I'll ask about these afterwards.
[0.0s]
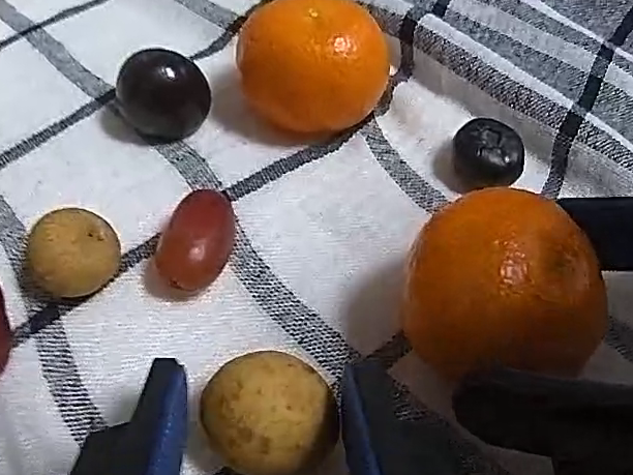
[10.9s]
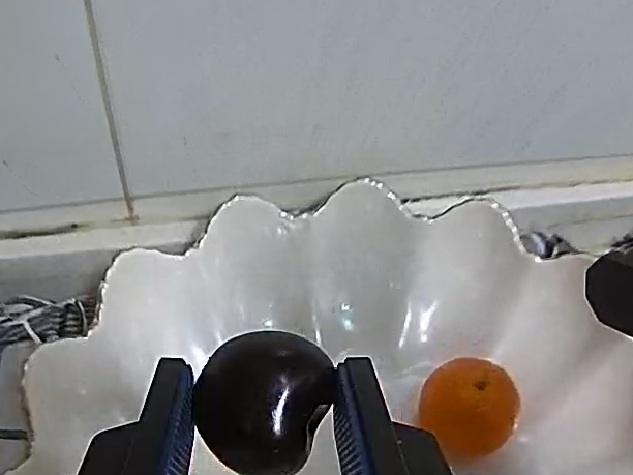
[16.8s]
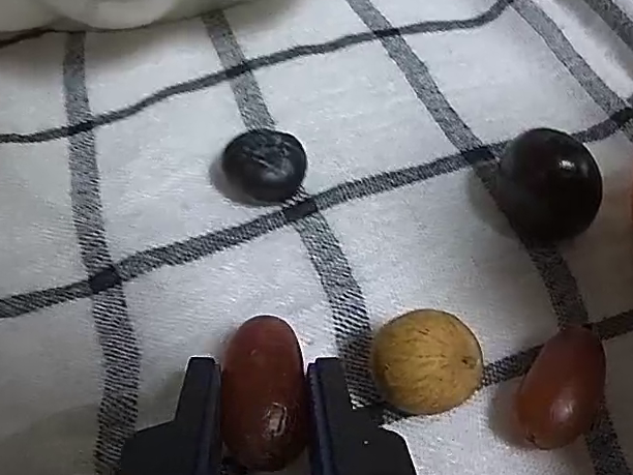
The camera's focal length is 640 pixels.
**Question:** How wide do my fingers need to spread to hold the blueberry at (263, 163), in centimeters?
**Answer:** 2.1

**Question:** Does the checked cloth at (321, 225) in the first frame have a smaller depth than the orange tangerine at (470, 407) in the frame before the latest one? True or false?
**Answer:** true

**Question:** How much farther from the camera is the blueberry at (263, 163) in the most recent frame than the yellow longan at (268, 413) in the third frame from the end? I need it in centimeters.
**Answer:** 4.7

